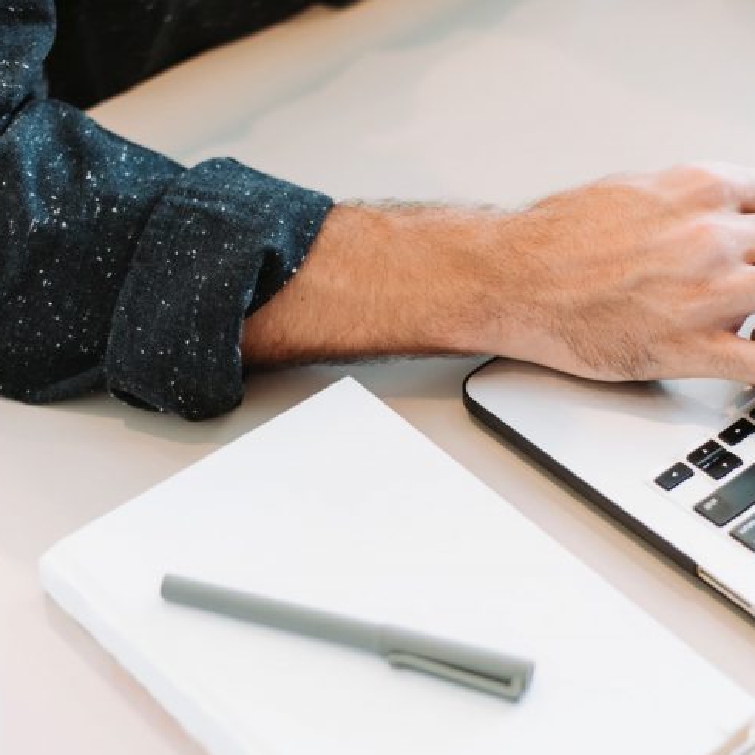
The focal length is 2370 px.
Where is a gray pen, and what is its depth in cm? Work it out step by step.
Location: (362, 638)
Edge pixels: (162, 584), (525, 678)
Size in pixels = sqrt((525 - 162)^2 + (678 - 584)^2) = 375 px
Real size: about 14.4 cm
Distance = focal length * real size / size in pixels = 2370 * 14.4 / 375 = 91.0 cm
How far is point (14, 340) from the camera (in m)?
1.039
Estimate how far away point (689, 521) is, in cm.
97.1
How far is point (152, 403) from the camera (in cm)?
103.3
